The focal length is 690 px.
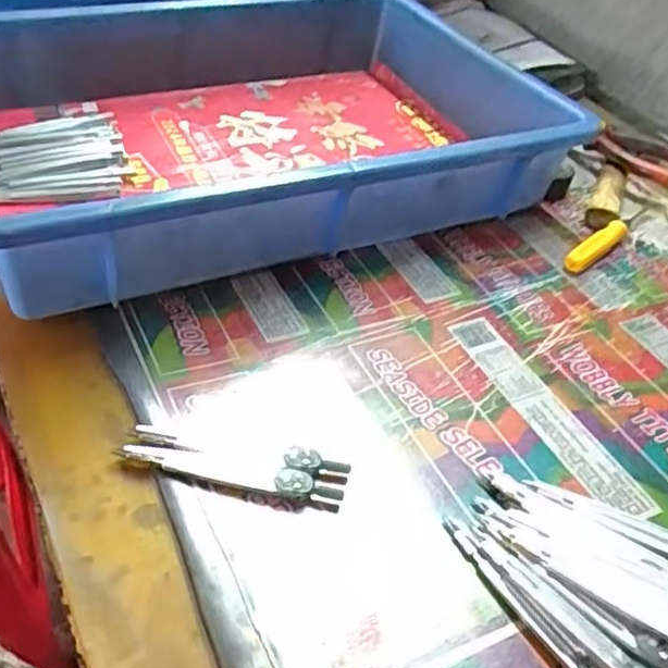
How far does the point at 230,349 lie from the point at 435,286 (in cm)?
15.1

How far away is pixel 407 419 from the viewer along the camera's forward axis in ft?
1.268

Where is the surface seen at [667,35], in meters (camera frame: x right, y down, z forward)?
(0.304, -0.273, 0.668)

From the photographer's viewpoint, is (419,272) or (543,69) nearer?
(419,272)

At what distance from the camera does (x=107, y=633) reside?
0.891 ft

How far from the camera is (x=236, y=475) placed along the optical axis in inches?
13.09

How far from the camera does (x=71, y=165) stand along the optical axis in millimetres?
488

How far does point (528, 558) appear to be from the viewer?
32.1 centimetres

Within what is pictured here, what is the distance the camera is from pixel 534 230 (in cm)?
54.3

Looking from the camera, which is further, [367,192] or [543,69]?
[543,69]

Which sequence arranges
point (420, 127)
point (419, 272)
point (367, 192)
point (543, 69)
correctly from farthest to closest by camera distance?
point (543, 69) → point (420, 127) → point (419, 272) → point (367, 192)

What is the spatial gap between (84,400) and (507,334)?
0.862 feet

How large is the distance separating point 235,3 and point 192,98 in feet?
0.286

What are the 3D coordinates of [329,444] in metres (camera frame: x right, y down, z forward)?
(-0.003, 0.057, 0.356)

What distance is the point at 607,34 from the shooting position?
2.325 ft

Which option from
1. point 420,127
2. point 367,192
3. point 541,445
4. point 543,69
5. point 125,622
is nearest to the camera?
point 125,622

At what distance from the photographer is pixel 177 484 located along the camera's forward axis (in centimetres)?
33.0

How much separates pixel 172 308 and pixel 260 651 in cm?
21.5

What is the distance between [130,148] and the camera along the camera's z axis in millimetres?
540

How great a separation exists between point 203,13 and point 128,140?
0.136 m

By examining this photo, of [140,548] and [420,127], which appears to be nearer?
[140,548]

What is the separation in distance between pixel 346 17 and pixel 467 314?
34.7cm

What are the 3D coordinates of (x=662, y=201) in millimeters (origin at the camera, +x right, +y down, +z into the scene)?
(269, -109, 598)
